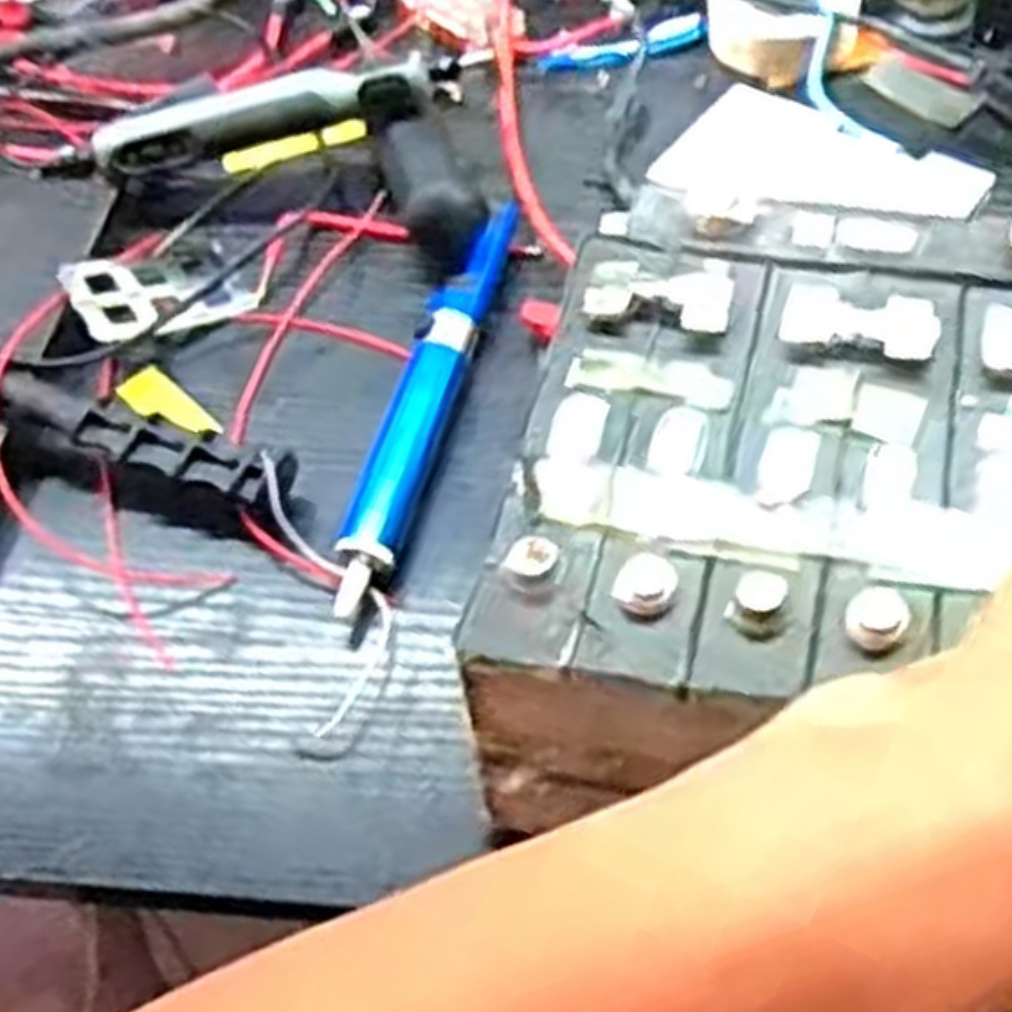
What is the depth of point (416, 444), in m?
0.492
